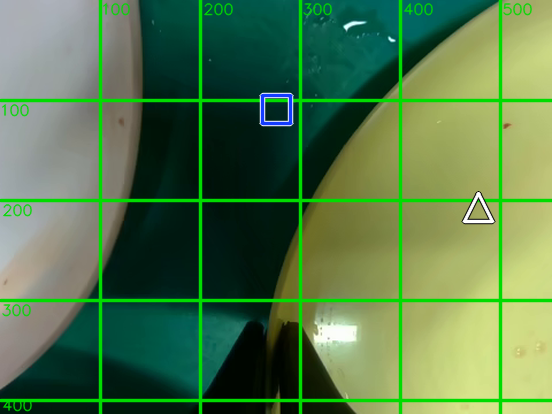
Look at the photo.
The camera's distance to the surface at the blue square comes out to 9 centimetres.
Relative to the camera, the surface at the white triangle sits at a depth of 10 centimetres.
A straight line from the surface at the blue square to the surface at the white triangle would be 6 centimetres long.
